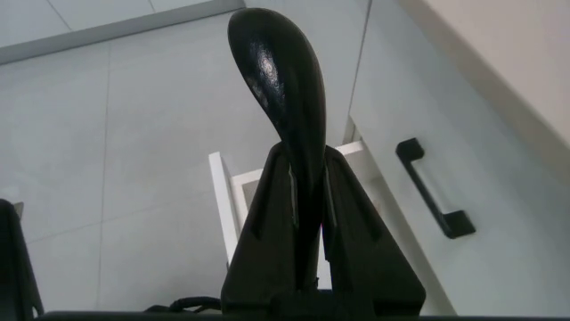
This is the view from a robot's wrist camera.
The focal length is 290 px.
Prompt: What is the depth separation between the surface at x=47, y=218 and the surface at x=160, y=29, the farther of the two?
A. 29 centimetres
B. 45 centimetres
Response: B

Prompt: Estimate the camera's range to the surface at x=233, y=154.
A. 233 centimetres
B. 110 centimetres
Response: B

Prompt: The surface at x=206, y=44 or the surface at x=24, y=204, which one's closer?
A. the surface at x=24, y=204
B. the surface at x=206, y=44
Response: A

Prompt: What's the as-the-crow-flies distance from the surface at x=206, y=44 to the surface at x=256, y=143?
A. 65 centimetres
B. 31 centimetres
Response: A

Prompt: How far does the surface at x=72, y=132 lie from the point of view of this shot?
A. 220 centimetres
B. 37 centimetres
C. 66 centimetres
D. 121 centimetres
Response: D

Prompt: If I'm looking through this camera, how far away is the surface at x=256, y=143?
A. 215 centimetres
B. 31 centimetres
C. 112 centimetres
D. 59 centimetres
Response: C

